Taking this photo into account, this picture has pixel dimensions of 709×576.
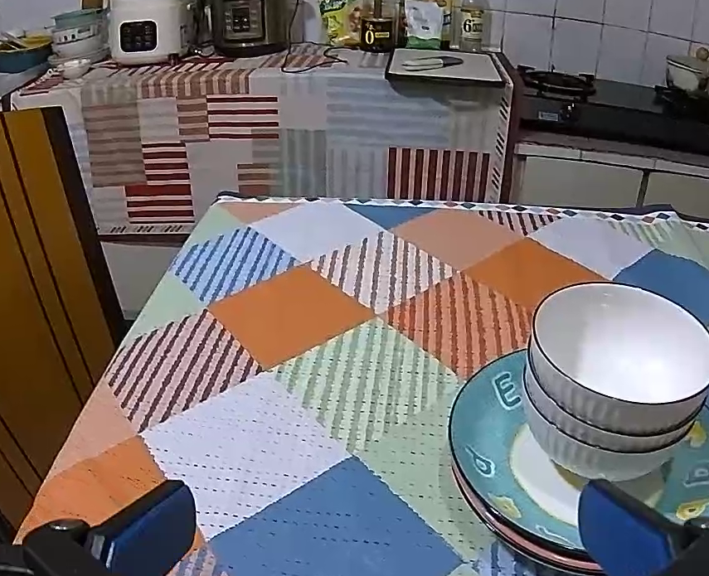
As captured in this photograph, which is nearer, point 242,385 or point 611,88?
point 242,385

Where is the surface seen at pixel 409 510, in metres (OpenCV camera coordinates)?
(0.036, 0.148, 0.397)

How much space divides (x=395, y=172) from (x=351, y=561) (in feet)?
4.14

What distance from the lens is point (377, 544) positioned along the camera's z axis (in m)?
0.37

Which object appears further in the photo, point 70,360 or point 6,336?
point 70,360

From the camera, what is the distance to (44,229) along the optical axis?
2.296 ft

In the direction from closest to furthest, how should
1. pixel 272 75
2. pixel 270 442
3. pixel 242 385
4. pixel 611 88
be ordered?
pixel 270 442 → pixel 242 385 → pixel 272 75 → pixel 611 88

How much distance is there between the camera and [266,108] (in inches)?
58.24

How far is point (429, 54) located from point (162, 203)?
2.707 feet

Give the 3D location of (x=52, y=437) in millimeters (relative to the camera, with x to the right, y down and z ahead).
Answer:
(-387, 182, 710)

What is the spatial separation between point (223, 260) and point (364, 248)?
16.0 cm

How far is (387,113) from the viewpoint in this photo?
1.46m

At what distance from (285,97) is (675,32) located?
1.21 meters

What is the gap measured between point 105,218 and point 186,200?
0.26 meters

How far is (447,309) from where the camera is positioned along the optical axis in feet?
1.98

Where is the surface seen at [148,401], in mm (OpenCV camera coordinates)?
(-174, 92, 495)

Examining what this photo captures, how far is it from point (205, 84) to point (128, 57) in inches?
12.97

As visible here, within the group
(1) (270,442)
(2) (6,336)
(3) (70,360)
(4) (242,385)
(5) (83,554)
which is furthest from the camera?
(3) (70,360)

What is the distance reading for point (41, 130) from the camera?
68.1 centimetres

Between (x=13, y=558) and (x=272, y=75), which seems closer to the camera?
(x=13, y=558)

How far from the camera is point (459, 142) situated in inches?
58.12

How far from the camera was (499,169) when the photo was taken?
150.2cm

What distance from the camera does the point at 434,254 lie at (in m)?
0.70
